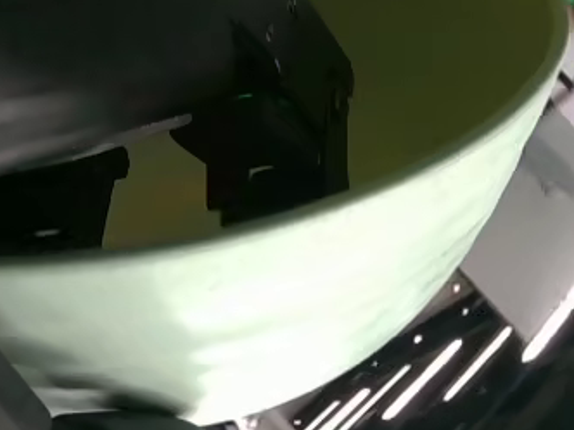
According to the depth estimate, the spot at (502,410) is 5.4 m from the camera.
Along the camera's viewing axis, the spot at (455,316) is 5.7 m out.
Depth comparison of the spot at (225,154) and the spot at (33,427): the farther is the spot at (225,154).
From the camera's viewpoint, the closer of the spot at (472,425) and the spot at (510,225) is the spot at (510,225).
